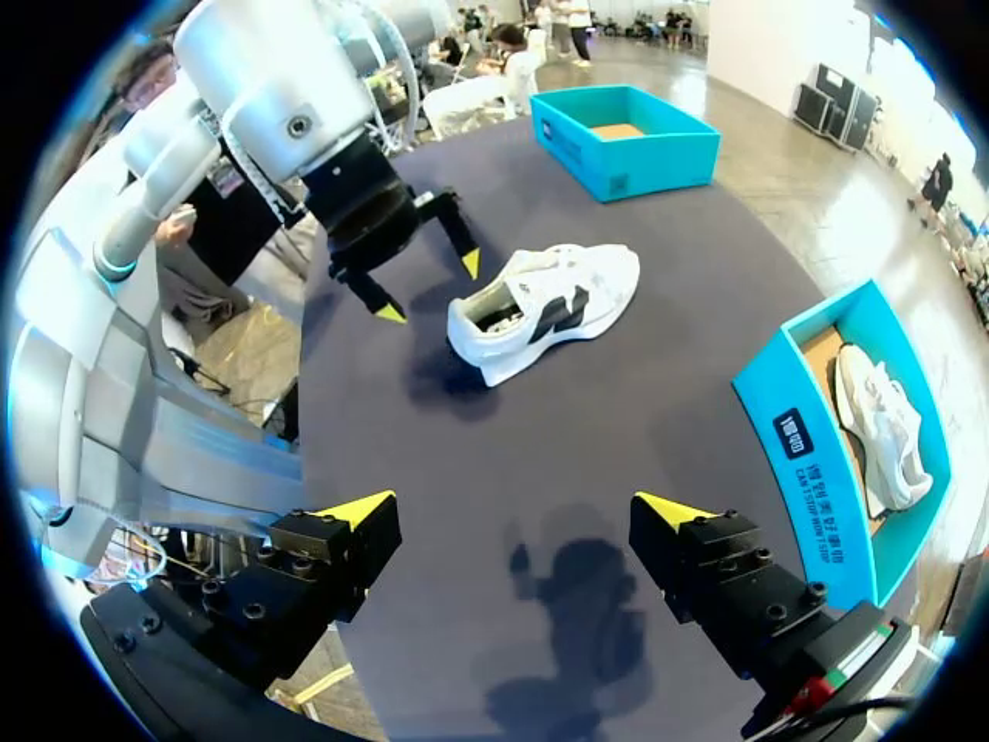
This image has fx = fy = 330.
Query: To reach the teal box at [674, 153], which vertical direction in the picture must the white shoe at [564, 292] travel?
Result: up
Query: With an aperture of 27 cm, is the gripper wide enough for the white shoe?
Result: yes
